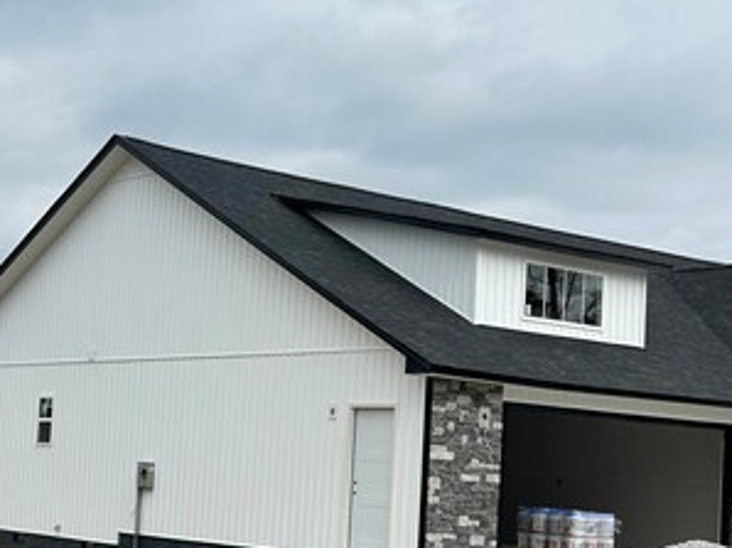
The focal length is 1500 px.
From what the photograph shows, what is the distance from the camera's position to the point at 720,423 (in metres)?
24.2

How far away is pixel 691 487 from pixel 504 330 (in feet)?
23.2

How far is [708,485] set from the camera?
88.9ft

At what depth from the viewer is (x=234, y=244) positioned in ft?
77.0

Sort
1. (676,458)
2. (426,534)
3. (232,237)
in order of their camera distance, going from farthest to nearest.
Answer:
1. (676,458)
2. (232,237)
3. (426,534)

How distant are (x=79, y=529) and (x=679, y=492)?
36.3 ft

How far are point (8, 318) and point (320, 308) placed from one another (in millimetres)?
9525

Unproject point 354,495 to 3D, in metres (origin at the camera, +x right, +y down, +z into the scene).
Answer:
(-0.15, 3.11, 20.94)

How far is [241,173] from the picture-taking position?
27.2m

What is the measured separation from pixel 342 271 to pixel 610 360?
4347 mm

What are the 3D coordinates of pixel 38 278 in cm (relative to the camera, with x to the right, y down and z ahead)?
(-616, 9, 2812)

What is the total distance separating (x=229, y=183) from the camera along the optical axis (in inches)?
1022

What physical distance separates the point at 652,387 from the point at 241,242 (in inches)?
261

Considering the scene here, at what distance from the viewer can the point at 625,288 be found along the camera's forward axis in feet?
80.6

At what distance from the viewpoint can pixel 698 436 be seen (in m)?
27.6

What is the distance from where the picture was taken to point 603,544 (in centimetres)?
2354

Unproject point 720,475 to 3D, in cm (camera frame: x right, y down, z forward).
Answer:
(608, 345, 2568)

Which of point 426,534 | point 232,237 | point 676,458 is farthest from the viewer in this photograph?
point 676,458

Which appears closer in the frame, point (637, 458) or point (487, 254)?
point (487, 254)

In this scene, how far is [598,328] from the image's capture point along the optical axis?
24012 mm

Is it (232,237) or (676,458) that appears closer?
(232,237)

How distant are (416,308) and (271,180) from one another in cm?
621

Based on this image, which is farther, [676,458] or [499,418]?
[676,458]
